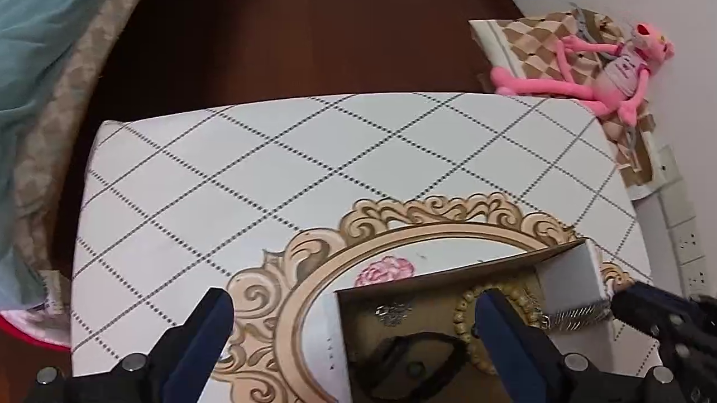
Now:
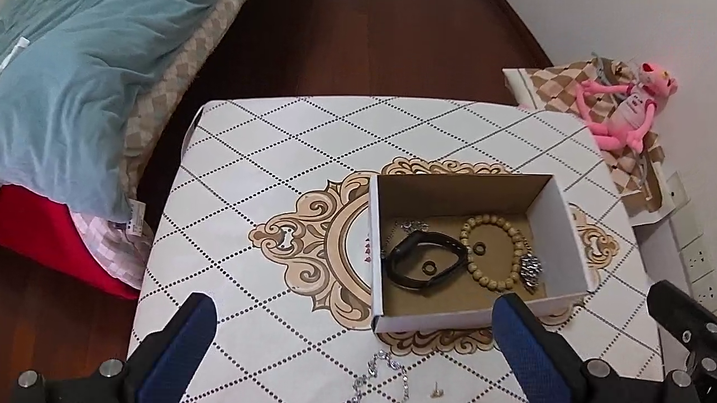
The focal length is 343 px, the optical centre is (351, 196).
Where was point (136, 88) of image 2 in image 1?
[14, 129]
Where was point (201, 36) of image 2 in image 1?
[98, 25]
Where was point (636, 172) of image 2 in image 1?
[623, 140]
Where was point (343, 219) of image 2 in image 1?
[293, 310]
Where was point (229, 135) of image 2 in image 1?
[128, 184]
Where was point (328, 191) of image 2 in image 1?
[267, 269]
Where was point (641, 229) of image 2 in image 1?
hidden
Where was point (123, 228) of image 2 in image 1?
[42, 308]
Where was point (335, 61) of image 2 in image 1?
[272, 17]
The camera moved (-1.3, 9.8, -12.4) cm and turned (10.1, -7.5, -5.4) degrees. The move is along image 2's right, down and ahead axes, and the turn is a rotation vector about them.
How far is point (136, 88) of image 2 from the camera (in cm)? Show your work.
Same point in image 1: (14, 129)
Lens distortion: too large to triangulate
Estimated depth ≈ 41.3 cm
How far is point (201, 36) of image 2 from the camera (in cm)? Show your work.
Same point in image 1: (98, 25)
Lens distortion: too large to triangulate
Estimated depth ≈ 59.5 cm
